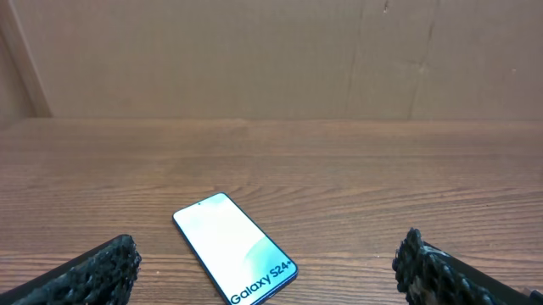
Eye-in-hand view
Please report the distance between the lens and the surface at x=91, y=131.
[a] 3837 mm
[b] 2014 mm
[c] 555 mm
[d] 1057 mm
c
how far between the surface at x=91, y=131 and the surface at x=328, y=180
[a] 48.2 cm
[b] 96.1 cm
a
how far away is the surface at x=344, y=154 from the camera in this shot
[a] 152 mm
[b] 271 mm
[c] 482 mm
c
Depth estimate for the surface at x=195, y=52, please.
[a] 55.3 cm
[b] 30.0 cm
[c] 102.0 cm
a
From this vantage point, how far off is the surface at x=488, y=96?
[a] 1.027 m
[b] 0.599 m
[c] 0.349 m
b
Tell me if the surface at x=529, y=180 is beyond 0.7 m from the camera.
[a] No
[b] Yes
a
